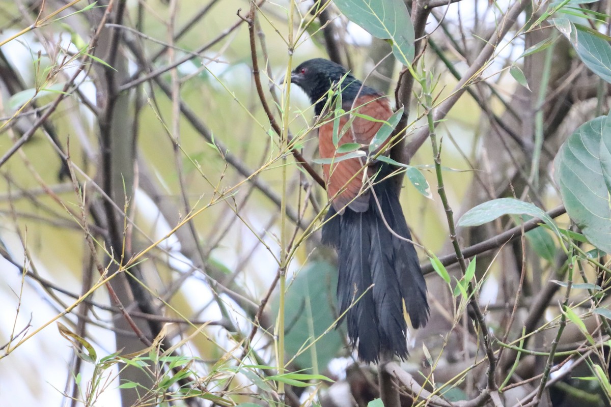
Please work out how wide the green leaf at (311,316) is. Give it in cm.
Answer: 8.2cm.
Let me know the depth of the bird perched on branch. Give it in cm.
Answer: 109.0cm.
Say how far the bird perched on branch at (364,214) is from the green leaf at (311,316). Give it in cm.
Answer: 15.2cm.
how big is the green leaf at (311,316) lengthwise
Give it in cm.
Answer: 15.4cm.
